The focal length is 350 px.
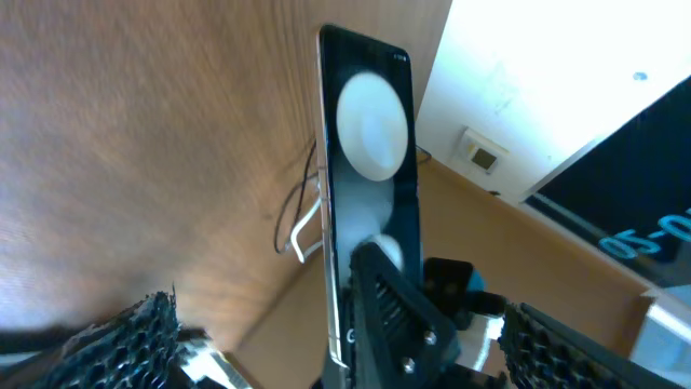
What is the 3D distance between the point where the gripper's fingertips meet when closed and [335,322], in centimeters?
8.7

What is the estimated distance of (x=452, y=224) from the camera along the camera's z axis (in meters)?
1.020

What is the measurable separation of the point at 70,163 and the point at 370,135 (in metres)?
0.200

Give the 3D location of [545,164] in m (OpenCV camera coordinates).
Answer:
(0.482, -0.074, 0.841)

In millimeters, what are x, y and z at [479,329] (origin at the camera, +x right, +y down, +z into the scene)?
(87, 86, 225)

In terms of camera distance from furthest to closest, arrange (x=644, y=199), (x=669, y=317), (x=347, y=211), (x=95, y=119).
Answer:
(x=669, y=317), (x=644, y=199), (x=95, y=119), (x=347, y=211)

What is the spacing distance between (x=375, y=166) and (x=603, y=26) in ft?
1.863

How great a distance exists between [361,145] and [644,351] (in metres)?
1.196

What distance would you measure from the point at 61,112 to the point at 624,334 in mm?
1203

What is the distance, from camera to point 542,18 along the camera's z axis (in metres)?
0.577

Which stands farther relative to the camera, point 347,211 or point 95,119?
point 95,119

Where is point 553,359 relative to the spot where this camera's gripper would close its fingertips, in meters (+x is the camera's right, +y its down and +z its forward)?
(0.047, 0.003, -0.017)

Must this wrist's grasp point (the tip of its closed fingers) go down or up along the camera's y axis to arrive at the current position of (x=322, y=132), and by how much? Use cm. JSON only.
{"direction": "up", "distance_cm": 6.2}

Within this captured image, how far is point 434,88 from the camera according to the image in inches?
34.69

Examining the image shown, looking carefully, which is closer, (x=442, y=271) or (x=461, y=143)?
(x=442, y=271)

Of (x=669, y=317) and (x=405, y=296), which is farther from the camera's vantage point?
(x=669, y=317)

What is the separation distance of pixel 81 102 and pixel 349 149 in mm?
170

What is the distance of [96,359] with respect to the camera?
0.215 feet

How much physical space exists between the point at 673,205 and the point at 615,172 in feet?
0.425

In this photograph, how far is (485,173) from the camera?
1009 millimetres

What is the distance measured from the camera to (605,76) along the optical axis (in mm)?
586

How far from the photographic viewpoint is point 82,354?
0.063m

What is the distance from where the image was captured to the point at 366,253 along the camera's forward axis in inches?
6.89

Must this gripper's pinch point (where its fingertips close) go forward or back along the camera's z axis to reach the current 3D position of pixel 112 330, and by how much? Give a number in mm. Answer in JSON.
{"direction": "back", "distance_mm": 23}

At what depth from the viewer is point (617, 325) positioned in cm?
90.9

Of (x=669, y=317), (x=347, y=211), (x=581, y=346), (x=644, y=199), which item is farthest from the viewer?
(x=669, y=317)

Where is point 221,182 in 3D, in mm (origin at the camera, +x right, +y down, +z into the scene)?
(-136, -15, 384)
